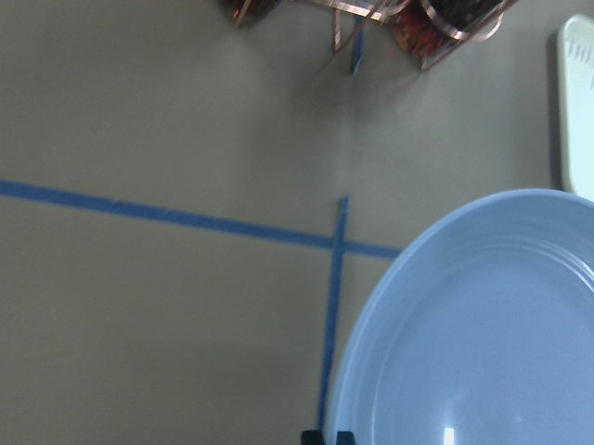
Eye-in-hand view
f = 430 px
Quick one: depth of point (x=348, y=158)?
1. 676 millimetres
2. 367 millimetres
2. 367 millimetres
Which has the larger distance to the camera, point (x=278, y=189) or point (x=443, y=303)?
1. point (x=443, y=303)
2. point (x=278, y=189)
2. point (x=278, y=189)
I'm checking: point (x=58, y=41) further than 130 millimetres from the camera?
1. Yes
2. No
1. Yes
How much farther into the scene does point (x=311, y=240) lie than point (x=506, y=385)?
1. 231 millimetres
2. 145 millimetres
2. 145 millimetres
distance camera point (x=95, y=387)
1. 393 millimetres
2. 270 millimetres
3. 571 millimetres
2. 270 millimetres
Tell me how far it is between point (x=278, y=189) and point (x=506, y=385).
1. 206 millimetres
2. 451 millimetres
1. 206 millimetres
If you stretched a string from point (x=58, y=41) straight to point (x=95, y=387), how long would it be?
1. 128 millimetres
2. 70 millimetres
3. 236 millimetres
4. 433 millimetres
3. 236 millimetres
